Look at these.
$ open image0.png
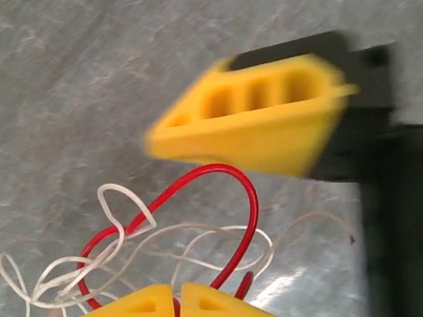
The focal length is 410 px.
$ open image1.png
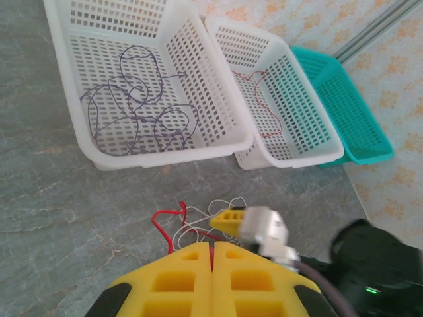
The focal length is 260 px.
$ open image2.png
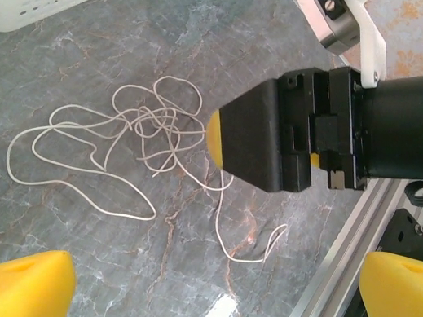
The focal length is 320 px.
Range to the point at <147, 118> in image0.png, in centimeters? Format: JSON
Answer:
{"result_cm": 26.3}
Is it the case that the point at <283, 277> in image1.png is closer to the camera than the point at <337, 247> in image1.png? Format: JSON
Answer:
{"result": true}
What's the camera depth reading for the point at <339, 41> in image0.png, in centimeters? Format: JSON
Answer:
{"result_cm": 12.2}
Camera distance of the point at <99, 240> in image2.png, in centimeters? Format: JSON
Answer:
{"result_cm": 24.7}
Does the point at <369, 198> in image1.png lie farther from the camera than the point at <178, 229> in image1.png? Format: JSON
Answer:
{"result": true}
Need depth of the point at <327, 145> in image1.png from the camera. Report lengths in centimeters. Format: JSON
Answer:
{"result_cm": 58.1}
